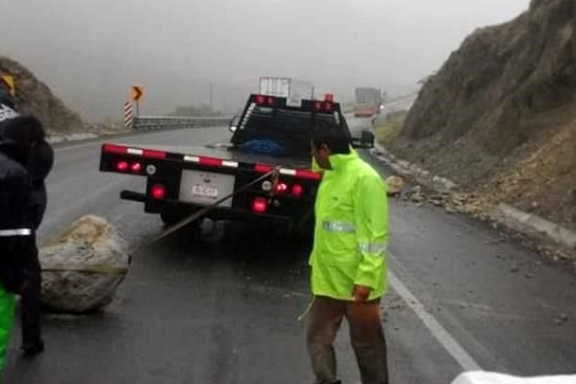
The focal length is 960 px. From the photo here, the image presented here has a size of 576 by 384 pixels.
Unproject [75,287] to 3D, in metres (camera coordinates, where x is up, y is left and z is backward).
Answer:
(-0.75, 1.67, -7.47)

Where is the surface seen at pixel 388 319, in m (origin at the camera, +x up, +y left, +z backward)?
(-1.09, -0.86, -8.32)

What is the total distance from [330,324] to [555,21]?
844 inches

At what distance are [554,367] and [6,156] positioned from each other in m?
4.17

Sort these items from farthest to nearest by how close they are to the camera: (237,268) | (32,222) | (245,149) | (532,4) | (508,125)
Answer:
(532,4), (508,125), (245,149), (237,268), (32,222)

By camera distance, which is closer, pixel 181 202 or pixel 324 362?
pixel 324 362

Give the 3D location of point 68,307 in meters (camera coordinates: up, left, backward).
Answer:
(-0.92, 1.74, -7.54)

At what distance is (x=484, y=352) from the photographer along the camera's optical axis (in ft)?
23.9

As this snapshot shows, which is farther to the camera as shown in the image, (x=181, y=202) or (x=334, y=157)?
(x=181, y=202)

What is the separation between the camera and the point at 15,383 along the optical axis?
5.80 metres

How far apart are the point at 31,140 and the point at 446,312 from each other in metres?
4.67

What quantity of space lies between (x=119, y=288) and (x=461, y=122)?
75.5ft

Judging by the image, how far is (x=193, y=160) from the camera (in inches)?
429

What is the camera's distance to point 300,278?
9.97 meters

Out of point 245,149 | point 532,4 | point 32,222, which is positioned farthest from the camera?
point 532,4

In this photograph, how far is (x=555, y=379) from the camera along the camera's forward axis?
3.22 m

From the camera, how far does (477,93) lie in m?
31.5

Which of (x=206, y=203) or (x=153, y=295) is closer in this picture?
(x=153, y=295)

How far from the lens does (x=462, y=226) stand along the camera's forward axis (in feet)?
50.7

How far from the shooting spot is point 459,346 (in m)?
7.43

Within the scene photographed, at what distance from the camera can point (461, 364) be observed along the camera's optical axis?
22.6ft

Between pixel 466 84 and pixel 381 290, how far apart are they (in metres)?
28.0

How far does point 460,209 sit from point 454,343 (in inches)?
410
